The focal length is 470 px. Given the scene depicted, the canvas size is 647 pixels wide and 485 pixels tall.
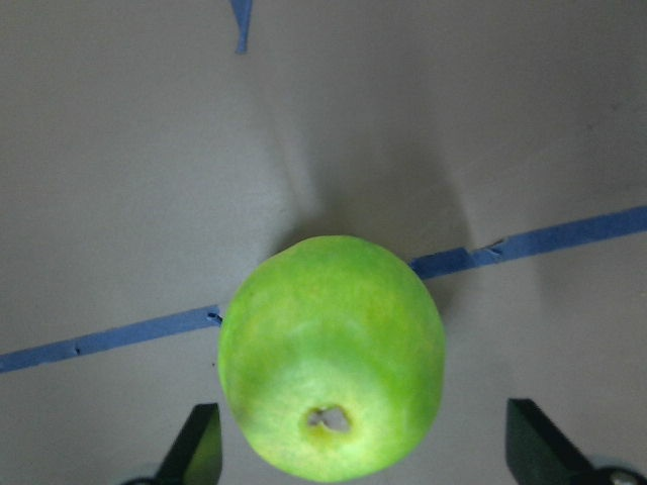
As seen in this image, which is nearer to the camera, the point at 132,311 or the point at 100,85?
the point at 100,85

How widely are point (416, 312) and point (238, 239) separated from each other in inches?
3.37

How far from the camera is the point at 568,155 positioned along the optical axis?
6.51 inches

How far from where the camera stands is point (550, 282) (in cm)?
18.1

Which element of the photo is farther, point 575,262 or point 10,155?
point 10,155

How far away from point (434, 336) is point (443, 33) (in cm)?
10.2

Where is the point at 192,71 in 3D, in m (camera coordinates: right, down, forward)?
(-0.052, -0.064, 0.177)

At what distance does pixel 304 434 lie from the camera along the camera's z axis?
0.141m

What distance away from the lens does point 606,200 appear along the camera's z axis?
168 millimetres

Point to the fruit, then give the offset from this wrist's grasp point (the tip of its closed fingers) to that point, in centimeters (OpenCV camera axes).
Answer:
(332, 353), offset (-1.0, -2.7, -2.5)

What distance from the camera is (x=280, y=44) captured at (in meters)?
0.169

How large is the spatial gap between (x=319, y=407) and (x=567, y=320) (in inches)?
4.31

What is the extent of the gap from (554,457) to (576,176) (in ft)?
0.324

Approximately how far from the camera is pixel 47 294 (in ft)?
0.727

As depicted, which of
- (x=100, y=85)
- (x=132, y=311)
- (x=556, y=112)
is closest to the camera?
(x=556, y=112)

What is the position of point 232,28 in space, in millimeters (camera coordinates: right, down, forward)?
(-36, -77, 170)

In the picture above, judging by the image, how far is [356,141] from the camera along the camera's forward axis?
17.6cm

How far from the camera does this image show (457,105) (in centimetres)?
16.6
